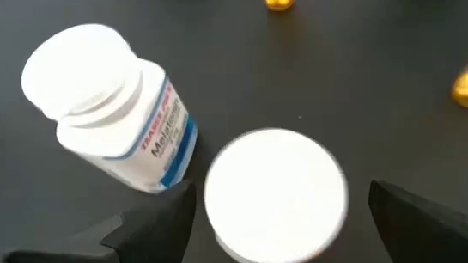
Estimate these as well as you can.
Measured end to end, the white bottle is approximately 0.086 metres.
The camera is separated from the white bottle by 0.104 metres.
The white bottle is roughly 0.050 metres across.
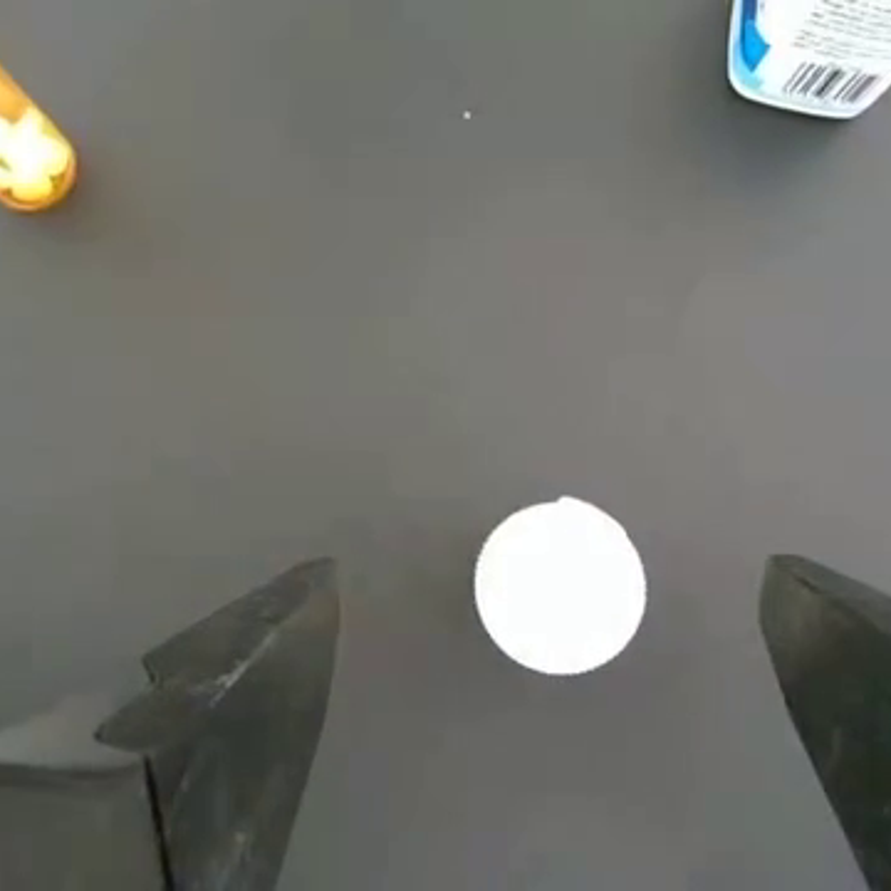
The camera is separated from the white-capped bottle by 0.127 metres.
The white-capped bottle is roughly 0.027 metres across.
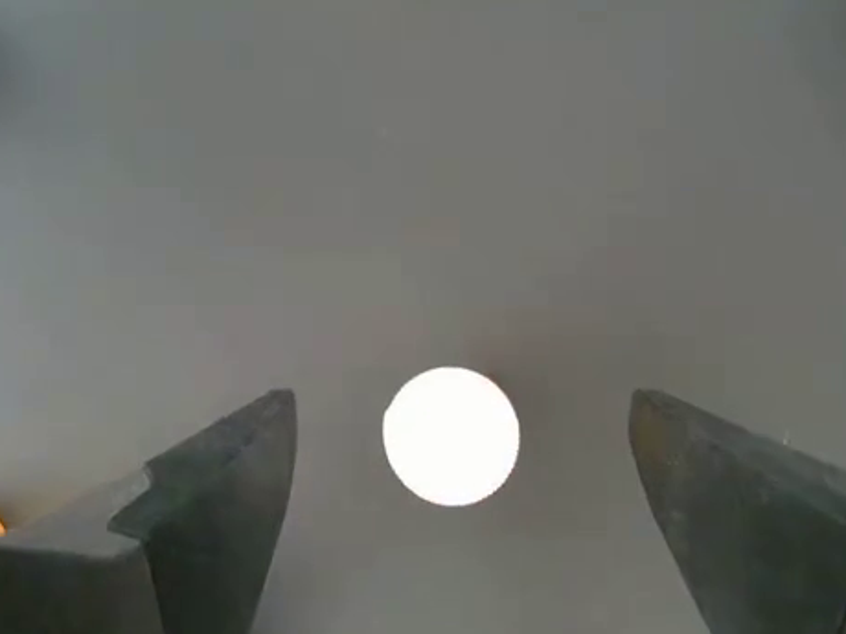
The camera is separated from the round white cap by 0.118 metres.
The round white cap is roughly 0.027 metres across.
